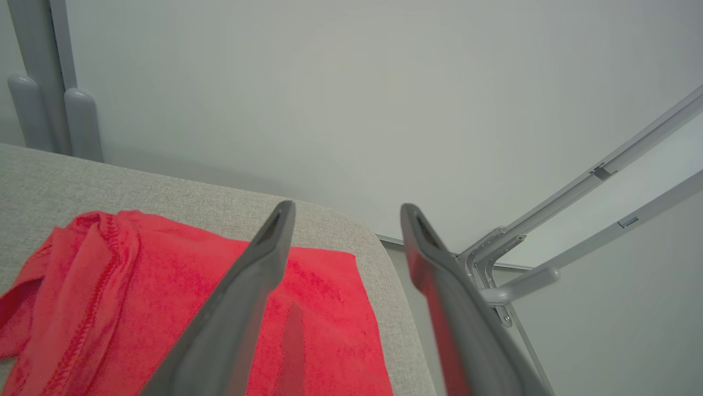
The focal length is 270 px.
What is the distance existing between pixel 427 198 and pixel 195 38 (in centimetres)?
56.8

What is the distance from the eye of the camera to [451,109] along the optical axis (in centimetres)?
50.0

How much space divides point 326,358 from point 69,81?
504 mm

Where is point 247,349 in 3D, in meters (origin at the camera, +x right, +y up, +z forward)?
(-0.025, -0.037, 0.063)

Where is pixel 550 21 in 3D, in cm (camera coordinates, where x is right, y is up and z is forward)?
(31.6, 27.3, 40.7)

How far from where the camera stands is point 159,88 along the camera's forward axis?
1.280 feet

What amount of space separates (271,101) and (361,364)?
39.3 cm

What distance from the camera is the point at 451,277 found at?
0.074 meters

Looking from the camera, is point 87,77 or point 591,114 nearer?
point 87,77

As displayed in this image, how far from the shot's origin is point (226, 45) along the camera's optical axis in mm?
365

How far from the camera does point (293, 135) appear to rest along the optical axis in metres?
0.486

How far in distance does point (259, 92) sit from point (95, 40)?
21.3cm

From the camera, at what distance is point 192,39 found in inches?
13.87

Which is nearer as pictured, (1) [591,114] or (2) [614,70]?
(2) [614,70]

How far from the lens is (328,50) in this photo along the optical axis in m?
0.392

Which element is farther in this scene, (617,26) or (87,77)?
(617,26)

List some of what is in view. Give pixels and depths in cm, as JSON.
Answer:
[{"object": "garment", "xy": [137, 286], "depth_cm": 14.1}]

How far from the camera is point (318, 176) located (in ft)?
1.863
